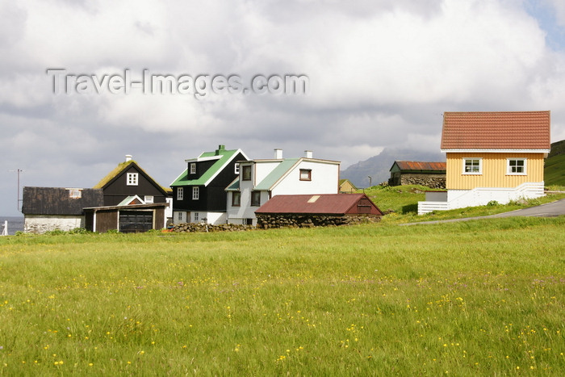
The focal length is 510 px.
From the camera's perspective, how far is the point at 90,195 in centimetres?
6744

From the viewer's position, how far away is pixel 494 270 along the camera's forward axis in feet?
55.7

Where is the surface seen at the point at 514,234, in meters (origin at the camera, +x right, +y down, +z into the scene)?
(12.28, 2.43, 27.23)

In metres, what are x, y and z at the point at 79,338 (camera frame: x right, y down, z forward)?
(-3.36, 2.49, 8.52)

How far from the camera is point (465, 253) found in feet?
68.1

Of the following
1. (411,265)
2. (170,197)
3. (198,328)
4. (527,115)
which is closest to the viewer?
(198,328)

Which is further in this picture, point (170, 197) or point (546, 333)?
point (170, 197)

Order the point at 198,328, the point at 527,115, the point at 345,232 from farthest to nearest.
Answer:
the point at 527,115 → the point at 345,232 → the point at 198,328

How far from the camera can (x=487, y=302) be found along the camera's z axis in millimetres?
10820

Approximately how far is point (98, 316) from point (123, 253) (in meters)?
13.9

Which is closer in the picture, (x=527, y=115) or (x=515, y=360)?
(x=515, y=360)

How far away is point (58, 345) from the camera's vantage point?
8.02 meters

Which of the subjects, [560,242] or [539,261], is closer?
[539,261]

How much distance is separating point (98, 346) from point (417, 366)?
189 inches

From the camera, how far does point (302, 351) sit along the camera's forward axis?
7.76 metres

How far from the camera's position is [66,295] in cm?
1230

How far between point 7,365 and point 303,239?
24202mm

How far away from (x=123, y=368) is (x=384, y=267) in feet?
40.2

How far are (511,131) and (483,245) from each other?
105 ft

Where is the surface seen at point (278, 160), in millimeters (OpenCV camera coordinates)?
(-528, -3361, 61250)

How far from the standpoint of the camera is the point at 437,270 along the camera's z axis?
669 inches

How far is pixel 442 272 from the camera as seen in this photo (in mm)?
16656

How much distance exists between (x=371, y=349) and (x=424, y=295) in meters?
4.32
